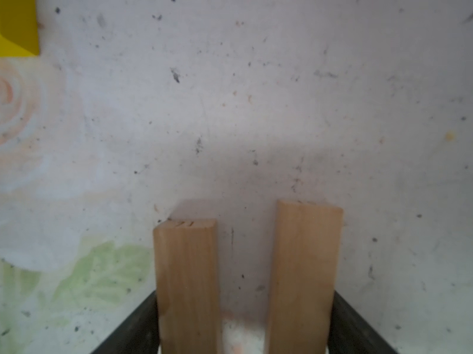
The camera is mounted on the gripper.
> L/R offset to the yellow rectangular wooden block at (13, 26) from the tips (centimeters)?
left by 9.0 centimeters
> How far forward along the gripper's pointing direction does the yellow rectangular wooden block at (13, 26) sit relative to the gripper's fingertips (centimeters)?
3.8 centimeters
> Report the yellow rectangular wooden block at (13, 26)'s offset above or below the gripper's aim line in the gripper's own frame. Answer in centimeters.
up by 10.6 centimeters
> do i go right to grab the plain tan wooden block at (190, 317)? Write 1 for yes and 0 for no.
0
